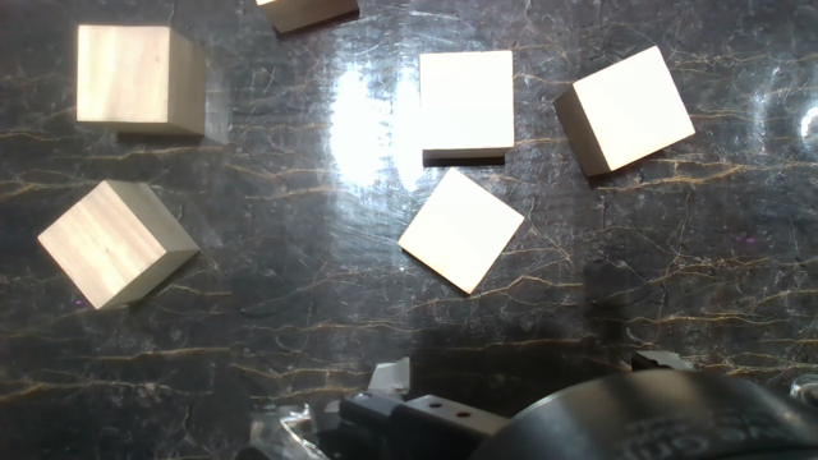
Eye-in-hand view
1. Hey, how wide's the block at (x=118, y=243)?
About 7.5 centimetres.
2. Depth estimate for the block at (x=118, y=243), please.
Its depth is about 36.8 centimetres.
